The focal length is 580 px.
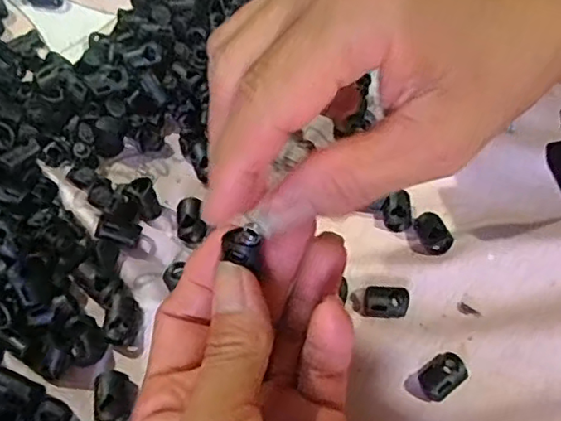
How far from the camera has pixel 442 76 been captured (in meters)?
0.171

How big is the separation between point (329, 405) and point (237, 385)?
4.8 cm

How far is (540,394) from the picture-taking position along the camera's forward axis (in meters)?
0.247

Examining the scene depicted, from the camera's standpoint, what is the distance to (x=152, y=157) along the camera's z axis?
309 millimetres

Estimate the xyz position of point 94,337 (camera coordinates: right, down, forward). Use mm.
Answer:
(-80, 55, 256)

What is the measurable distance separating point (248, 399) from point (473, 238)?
154 millimetres

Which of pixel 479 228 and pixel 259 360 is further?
pixel 479 228

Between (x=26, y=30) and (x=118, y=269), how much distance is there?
17.5cm

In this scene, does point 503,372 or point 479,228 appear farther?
point 479,228

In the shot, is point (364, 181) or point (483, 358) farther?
point (483, 358)

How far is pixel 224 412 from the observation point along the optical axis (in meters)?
0.166

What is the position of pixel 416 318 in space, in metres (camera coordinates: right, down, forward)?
(0.062, 0.049, 0.263)

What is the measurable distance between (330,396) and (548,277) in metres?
0.133

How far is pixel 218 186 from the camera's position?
0.181 meters

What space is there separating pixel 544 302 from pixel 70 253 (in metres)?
0.219

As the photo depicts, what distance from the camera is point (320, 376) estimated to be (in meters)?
0.206

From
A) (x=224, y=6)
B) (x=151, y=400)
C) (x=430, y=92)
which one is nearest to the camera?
(x=430, y=92)

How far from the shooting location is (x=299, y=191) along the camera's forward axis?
18.3 centimetres

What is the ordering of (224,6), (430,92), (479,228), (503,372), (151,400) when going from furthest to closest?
(224,6) > (479,228) > (503,372) > (151,400) > (430,92)

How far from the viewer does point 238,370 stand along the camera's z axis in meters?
0.179

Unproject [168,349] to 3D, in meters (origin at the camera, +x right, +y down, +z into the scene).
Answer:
(-0.040, 0.050, 0.211)

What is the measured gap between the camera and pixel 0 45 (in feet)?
1.100

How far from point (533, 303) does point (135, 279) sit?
0.606ft
